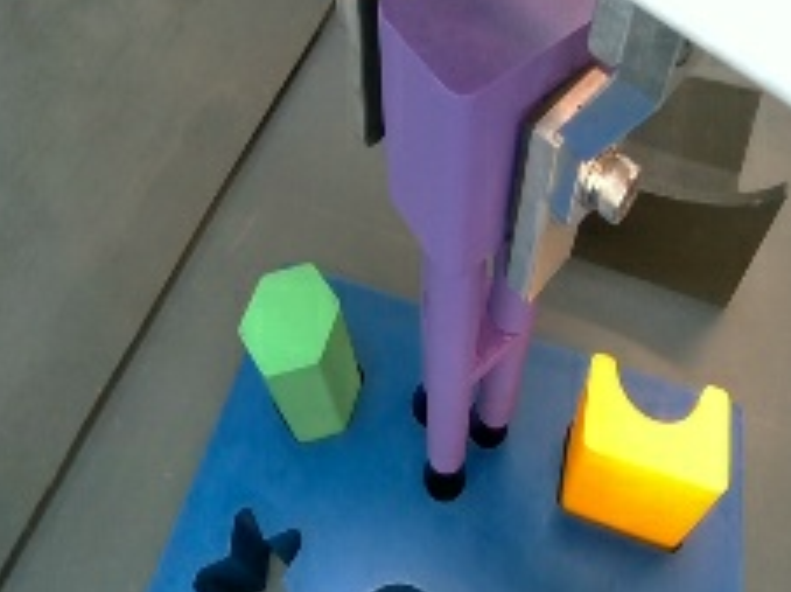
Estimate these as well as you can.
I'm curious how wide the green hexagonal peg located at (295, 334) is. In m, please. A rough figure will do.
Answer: Around 0.03 m across.
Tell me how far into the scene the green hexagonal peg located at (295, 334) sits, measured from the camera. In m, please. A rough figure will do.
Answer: I'd estimate 0.21 m.
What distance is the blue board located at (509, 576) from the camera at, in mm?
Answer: Its depth is about 219 mm.
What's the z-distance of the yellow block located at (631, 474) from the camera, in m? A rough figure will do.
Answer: Around 0.19 m.
